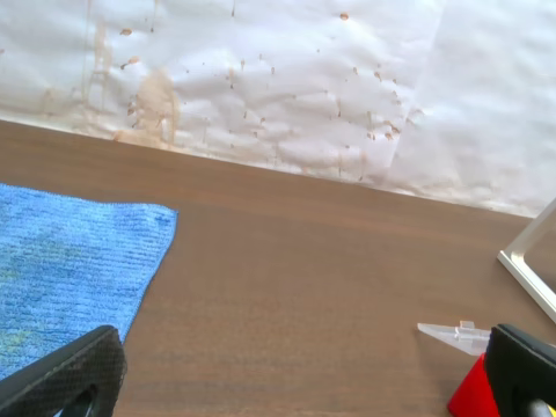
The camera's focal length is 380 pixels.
How much more forward travel do the fingers need to be level with the blue cloth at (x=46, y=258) in meters? 0.188
From the wrist camera view, is the blue cloth on the gripper's left side? Answer yes or no. yes
